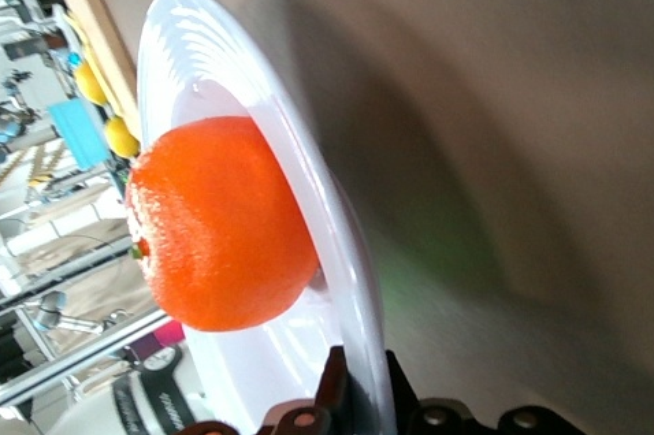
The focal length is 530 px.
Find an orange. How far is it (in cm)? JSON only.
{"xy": [223, 241], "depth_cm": 15.4}
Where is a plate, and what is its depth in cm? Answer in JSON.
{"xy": [204, 69], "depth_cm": 18.3}
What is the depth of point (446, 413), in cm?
12.0
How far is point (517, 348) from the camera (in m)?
0.15
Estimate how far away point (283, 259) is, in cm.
16.4
